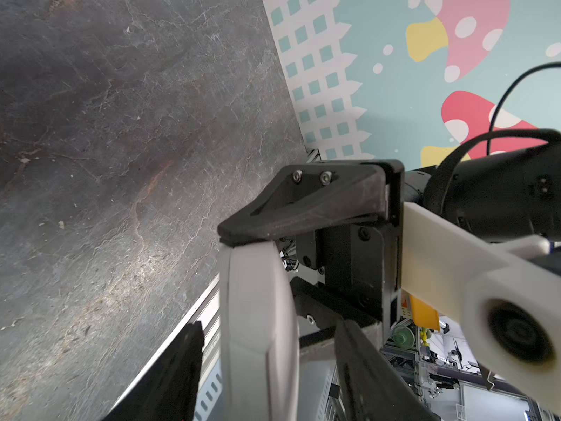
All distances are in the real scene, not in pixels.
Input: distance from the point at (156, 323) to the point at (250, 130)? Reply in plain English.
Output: Looks like 326 millimeters.
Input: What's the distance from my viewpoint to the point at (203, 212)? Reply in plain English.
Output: It's roughly 328 millimeters from the lens.
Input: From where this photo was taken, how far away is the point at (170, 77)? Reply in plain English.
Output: About 296 millimeters.
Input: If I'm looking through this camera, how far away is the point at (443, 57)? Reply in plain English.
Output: Somewhere near 492 millimeters.
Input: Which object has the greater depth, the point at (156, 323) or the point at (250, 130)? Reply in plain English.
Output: The more distant is the point at (250, 130).
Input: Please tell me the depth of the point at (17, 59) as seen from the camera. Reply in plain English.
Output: I'd say 175 millimeters.
